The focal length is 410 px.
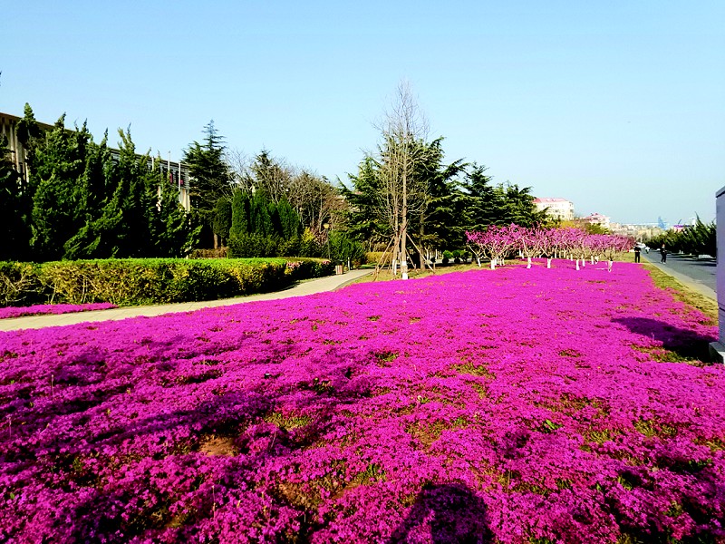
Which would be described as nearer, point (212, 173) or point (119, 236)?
point (119, 236)

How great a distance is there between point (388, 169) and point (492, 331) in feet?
52.9

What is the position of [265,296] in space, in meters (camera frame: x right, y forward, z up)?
(-3.28, 13.75, -0.85)

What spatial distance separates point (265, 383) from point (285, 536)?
2.53 metres

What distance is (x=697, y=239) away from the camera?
2132 inches

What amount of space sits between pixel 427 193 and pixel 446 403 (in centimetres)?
2397

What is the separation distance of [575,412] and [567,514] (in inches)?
68.8

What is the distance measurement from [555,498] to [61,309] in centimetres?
1168

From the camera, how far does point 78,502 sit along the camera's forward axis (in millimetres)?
2432

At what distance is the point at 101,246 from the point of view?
13.5 meters

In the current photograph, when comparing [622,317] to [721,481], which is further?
[622,317]

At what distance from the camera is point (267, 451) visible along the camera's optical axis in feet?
10.3

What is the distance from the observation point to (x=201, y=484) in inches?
107

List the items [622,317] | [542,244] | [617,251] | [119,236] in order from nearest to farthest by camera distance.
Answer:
[622,317]
[119,236]
[542,244]
[617,251]

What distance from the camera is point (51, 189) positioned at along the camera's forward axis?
39.4 feet

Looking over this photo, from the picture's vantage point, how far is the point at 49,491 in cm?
254

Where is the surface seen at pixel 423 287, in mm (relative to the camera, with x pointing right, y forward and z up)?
(2290, 15172, -594)

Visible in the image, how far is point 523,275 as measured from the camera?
814 inches

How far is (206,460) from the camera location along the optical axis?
298 cm

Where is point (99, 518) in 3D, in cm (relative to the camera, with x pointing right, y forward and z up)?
(-149, 229, -139)

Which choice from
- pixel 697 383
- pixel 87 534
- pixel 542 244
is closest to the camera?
pixel 87 534

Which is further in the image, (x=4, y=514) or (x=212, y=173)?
(x=212, y=173)

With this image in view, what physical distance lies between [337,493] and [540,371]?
3493mm
